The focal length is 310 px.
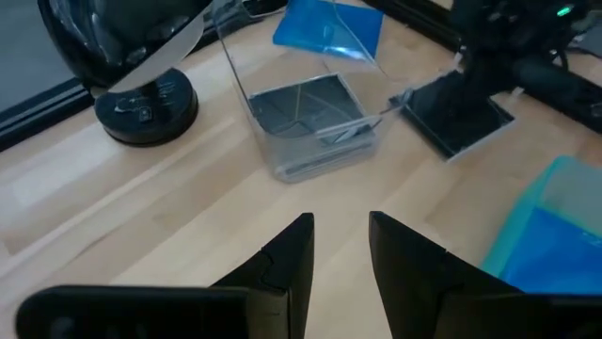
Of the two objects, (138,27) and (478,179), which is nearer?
(138,27)

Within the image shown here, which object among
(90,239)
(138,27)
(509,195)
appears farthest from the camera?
(509,195)

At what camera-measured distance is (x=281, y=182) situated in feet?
1.268

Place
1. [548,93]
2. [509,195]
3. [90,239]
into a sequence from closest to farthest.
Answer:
1. [548,93]
2. [90,239]
3. [509,195]

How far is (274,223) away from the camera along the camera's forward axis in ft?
1.169

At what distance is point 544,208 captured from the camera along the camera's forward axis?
374 mm

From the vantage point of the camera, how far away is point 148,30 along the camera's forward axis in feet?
0.660

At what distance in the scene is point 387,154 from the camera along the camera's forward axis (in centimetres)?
41.7

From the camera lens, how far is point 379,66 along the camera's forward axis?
0.512m

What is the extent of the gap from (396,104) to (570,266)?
291 millimetres

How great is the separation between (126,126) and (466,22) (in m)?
0.416

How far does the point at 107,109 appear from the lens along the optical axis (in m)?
0.390

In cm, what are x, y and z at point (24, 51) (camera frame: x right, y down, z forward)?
(-165.2, -72.0, 178.7)

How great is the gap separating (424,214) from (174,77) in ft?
1.256

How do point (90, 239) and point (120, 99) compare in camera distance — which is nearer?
point (90, 239)

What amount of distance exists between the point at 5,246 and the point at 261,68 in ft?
1.284

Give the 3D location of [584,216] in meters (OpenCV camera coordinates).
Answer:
(0.347, 0.053, 0.372)

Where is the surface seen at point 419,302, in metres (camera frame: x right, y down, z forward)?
(0.025, 0.028, 0.065)

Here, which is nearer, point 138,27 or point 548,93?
point 138,27

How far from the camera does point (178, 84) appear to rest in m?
0.422

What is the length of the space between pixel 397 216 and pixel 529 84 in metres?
0.192

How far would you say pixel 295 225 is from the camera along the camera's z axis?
0.092 metres

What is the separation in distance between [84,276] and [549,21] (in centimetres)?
53.4
